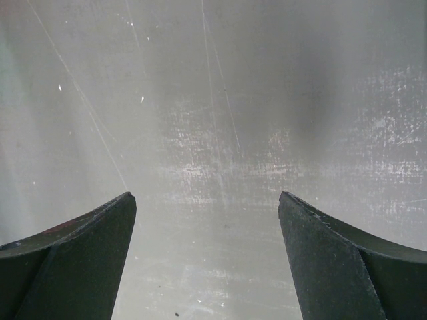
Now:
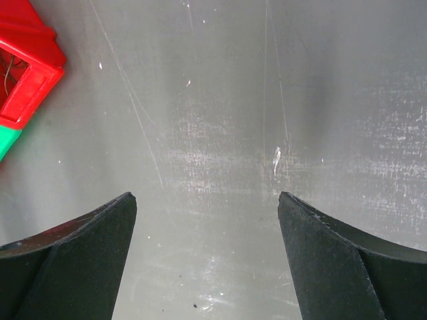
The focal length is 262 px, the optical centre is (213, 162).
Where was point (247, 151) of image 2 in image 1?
[205, 162]
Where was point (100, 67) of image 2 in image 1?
[59, 88]
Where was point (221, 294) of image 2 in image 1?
[199, 301]
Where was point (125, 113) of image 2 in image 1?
[88, 131]
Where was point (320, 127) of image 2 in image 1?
[268, 133]
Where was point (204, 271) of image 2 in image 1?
[181, 280]
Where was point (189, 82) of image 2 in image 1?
[142, 98]
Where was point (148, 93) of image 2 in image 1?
[106, 111]
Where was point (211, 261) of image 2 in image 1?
[186, 270]
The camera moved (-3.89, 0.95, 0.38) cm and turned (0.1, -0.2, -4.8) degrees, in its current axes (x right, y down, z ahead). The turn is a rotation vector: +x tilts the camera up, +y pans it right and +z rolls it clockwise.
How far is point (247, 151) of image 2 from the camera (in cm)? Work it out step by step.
Match in image 1: (205, 162)
Lens distortion: small
With the camera's turn undone = (205, 162) rotated by (-0.1, 0.2, 4.8) degrees = (206, 162)
Parallax in x = 206 - 247 = -41 px
Pixels from centre = 206 - 213 = -7 px
Depth = (focal length * move right - pixels from centre * move ahead) / parallax = (262 * (-3.89) - (-7) * 0.38) / (-41) = (-1019.18 - (-2.66)) / (-41) = -1016.52 / (-41) = 24.8 cm
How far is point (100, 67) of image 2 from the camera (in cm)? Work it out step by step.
Match in image 1: (59, 88)
Lens distortion: small
With the camera's turn undone = (59, 88) rotated by (-0.1, 0.2, 4.8) degrees = (67, 76)
Parallax in x = 67 - 100 = -33 px
Pixels from centre = 67 - 213 = -146 px
Depth = (focal length * move right - pixels from centre * move ahead) / parallax = (262 * (-3.89) - (-146) * 0.38) / (-33) = (-1019.18 - (-55.48)) / (-33) = -963.7 / (-33) = 29.2 cm
